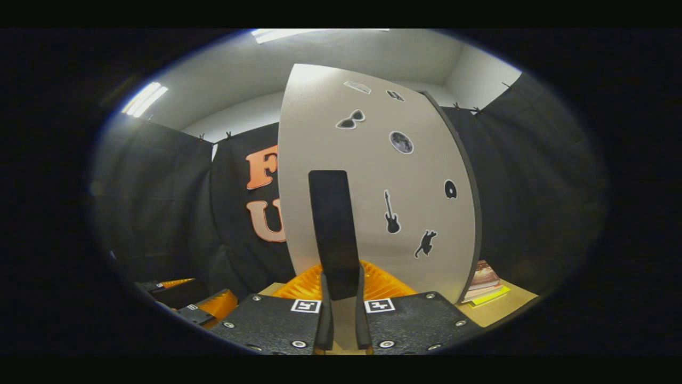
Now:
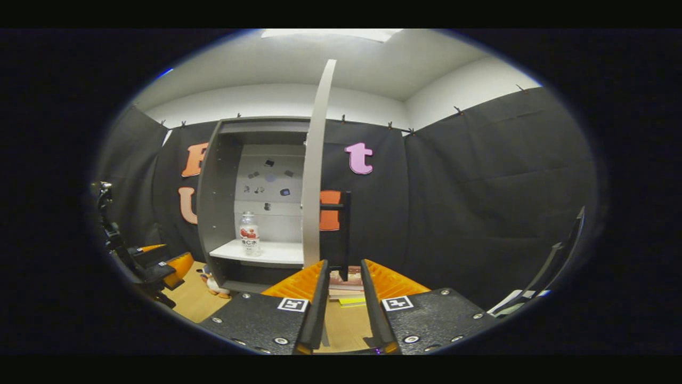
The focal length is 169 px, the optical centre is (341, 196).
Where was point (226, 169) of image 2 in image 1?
hidden
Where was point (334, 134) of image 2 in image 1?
hidden
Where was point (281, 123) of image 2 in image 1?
hidden
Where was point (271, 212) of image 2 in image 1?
hidden
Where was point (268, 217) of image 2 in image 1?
hidden
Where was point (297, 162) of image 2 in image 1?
hidden
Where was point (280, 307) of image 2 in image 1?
on the gripper
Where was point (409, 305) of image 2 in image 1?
on the gripper
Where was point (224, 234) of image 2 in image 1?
hidden
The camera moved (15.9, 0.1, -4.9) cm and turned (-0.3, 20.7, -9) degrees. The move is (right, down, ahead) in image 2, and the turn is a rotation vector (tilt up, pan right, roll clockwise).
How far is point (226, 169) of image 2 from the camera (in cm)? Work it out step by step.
In image 1: hidden, so can't triangulate
Estimated depth ~ 61.8 cm
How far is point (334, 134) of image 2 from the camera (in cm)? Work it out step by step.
In image 1: hidden, so can't triangulate
Estimated depth ~ 113.8 cm
